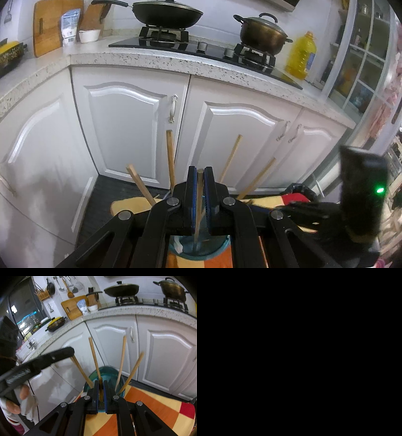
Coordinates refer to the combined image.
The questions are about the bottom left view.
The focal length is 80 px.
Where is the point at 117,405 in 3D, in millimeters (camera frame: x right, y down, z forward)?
(20, 45, 72)

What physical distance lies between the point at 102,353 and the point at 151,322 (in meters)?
0.59

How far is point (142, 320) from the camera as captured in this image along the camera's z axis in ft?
0.99

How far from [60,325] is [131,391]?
0.92 m

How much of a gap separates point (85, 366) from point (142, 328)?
0.61 metres

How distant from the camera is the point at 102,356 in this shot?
0.87m

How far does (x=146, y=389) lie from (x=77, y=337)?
32.84 inches

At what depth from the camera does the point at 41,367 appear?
0.07 m

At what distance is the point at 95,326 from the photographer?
1.883 feet

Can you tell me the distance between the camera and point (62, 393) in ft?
2.13

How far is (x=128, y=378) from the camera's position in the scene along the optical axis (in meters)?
0.13

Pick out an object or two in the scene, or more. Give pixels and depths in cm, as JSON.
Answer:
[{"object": "darker brown chopstick", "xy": [101, 393], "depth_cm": 11.9}]

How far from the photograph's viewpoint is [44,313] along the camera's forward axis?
0.70 meters

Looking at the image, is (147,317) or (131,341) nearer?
(147,317)

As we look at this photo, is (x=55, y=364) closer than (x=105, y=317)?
No

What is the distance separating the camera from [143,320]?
0.973ft

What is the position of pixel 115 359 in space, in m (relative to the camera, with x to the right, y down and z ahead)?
(0.164, -0.037, 0.743)

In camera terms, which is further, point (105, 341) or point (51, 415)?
point (105, 341)
